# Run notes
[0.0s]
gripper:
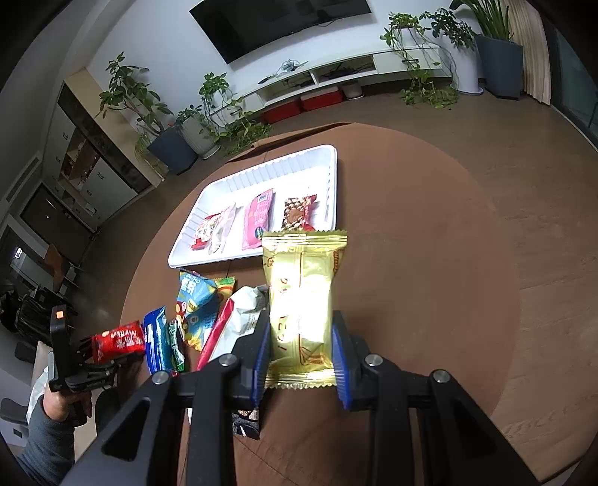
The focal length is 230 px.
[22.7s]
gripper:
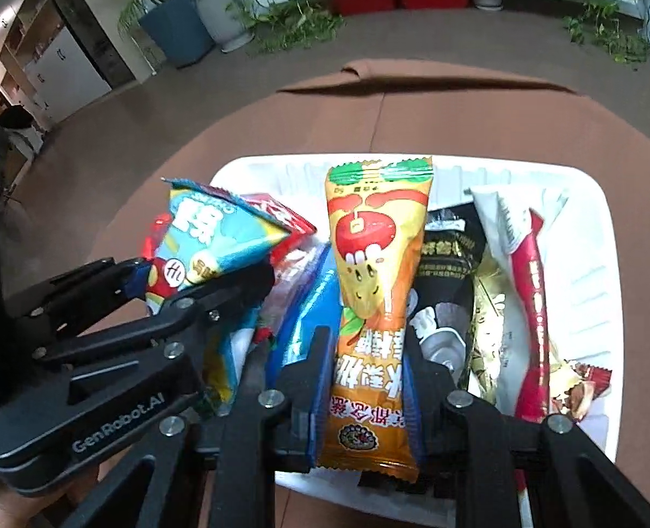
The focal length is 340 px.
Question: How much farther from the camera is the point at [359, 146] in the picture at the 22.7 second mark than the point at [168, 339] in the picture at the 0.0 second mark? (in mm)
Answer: 53

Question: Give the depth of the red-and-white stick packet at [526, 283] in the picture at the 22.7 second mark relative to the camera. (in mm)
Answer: 117

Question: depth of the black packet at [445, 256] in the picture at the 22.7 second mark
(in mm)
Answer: 154

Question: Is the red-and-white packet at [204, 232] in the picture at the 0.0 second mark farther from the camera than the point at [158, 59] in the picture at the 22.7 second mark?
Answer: no

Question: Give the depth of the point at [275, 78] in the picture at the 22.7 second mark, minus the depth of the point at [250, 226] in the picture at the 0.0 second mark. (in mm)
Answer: 1115

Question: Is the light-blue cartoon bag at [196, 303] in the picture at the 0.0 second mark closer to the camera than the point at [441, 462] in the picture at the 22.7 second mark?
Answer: no

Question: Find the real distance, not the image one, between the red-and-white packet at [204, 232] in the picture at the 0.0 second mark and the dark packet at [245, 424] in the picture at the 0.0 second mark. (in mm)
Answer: 301

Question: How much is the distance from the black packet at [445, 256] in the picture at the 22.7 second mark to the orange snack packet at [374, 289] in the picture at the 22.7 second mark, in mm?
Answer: 64

